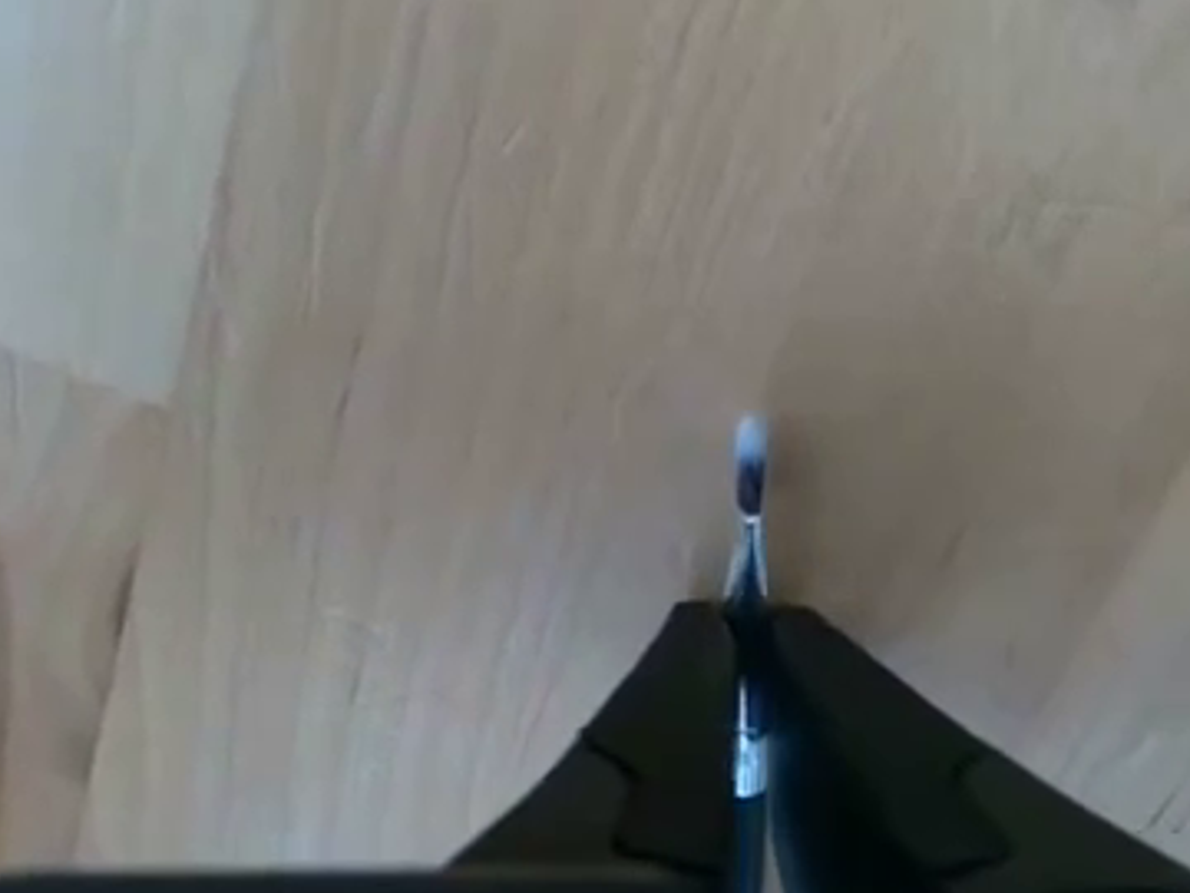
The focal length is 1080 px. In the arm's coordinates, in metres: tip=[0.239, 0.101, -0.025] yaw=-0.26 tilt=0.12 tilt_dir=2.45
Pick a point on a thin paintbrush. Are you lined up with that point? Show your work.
Thin paintbrush: pixel (748, 510)
Spot straight below the gripper: (759, 650)
Gap right in the picture ≈ -0.001 m
Gap up in the picture ≈ 0.016 m
Picture right, in the arm's axes = (cos(yaw), sin(yaw)) = (cos(-0.26), sin(-0.26)) = (0.966, -0.257)
Picture up, in the arm's axes = (-sin(yaw), cos(yaw)) = (0.257, 0.966)
Move = gap right × picture right + gap up × picture up = -0.001 × (0.966, -0.257) + 0.016 × (0.257, 0.966) = (0.003, 0.016) m
New position = tip + move = (0.239, 0.101) + (0.003, 0.016) = (0.242, 0.117) m
Distance to move = √(0.003² + 0.016²) = 0.016 m
Lined up (within 0.02 m)? 0.016 < 0.02, so yes
